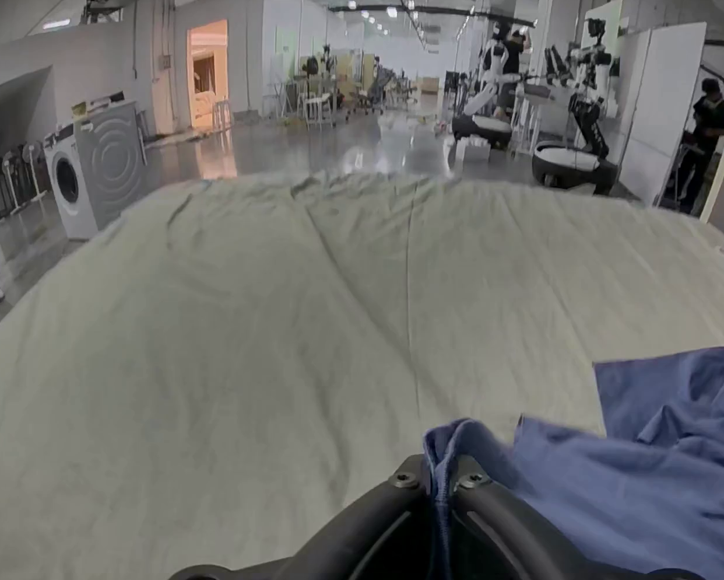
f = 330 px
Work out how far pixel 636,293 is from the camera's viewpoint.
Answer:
17 inches
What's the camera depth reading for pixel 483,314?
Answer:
16 inches
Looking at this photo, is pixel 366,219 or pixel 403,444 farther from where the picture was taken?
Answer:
Pixel 366,219
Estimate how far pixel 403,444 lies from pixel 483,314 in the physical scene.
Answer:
8 inches
